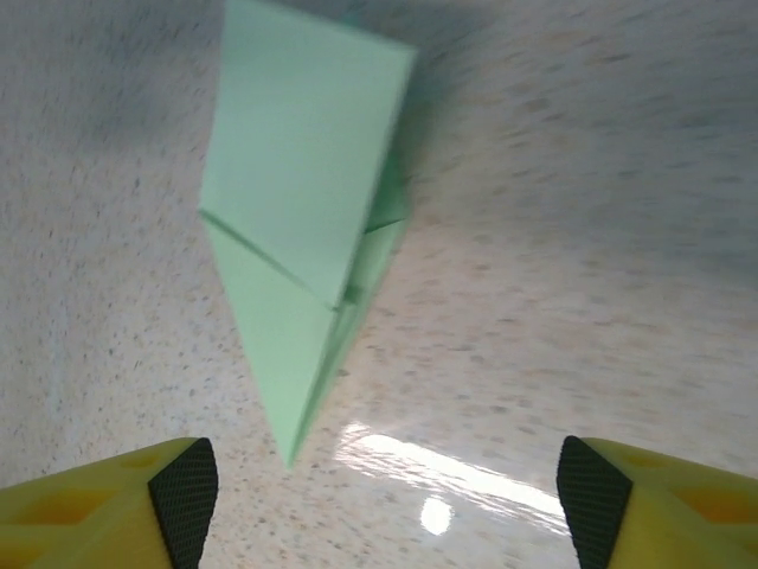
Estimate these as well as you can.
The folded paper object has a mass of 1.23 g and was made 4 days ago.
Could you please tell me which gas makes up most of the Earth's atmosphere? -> Nitrogen makes up most of the Earth's atmosphere.
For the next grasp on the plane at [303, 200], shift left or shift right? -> left
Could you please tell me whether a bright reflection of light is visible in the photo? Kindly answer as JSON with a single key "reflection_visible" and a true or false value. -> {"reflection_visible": true}
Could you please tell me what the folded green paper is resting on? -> The folded green paper is resting on a pale, speckled surface.
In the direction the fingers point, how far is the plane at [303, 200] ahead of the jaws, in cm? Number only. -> 11.7
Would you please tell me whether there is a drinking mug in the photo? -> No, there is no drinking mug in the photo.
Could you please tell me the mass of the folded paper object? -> The mass of the folded paper object is 1.23 g.
